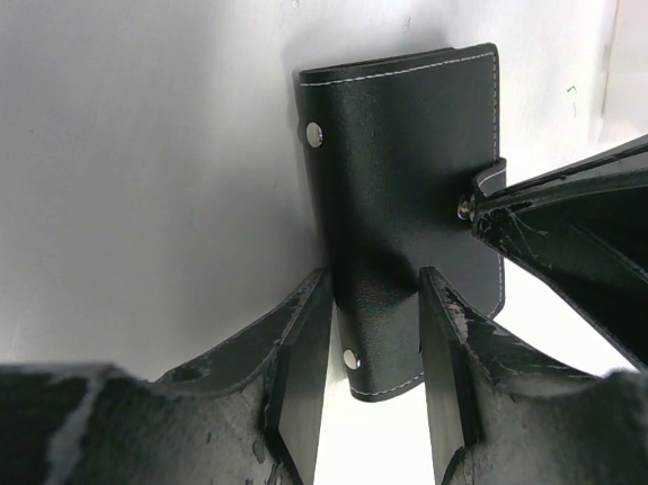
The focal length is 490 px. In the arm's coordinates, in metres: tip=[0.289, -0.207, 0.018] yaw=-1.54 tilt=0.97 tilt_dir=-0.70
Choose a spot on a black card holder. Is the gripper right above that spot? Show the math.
Black card holder: at (400, 113)
Going straight down, the gripper lands at: (373, 277)
Gap right in the picture ≈ 0.008 m
Gap up in the picture ≈ 0.049 m
Picture right, in the arm's axes = (cos(yaw), sin(yaw)) = (cos(-1.54), sin(-1.54)) = (0.031, -1.000)
Picture up, in the arm's axes = (-sin(yaw), cos(yaw)) = (1.000, 0.031)
Move = gap right × picture right + gap up × picture up = 0.008 × (0.031, -1.000) + 0.049 × (1.000, 0.031) = (0.049, -0.006) m
Goal = tip + move = (0.289, -0.207) + (0.049, -0.006) = (0.338, -0.213) m
Length of the move = √(0.049² + (-0.006)²) = 0.049 m
Lined up (within 0.02 m)? 0.049 ≥ 0.02, so no
